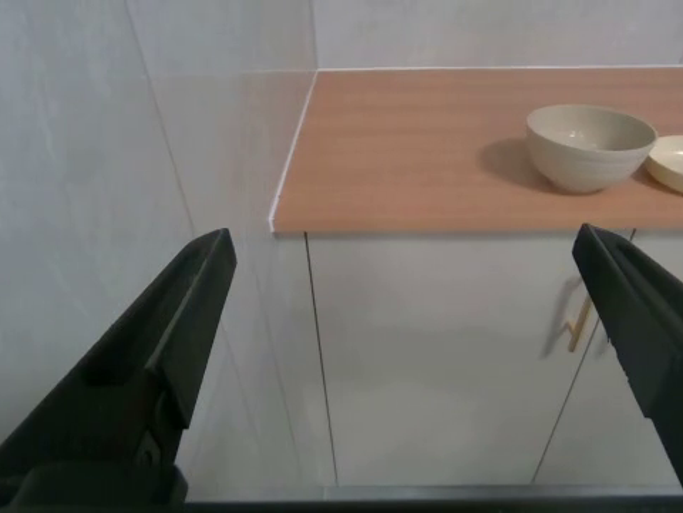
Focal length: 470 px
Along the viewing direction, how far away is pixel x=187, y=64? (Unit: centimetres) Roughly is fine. About 28 centimetres.
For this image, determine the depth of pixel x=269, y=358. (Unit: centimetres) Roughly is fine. Approximately 50 centimetres.
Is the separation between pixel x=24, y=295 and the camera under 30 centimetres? Yes.
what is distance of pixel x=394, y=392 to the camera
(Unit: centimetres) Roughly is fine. Depth: 72 centimetres.
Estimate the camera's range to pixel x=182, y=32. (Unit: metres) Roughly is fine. The camera is 0.27 metres from pixel x=182, y=32.
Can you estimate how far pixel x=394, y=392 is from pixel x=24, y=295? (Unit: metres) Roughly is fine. ~0.63 metres
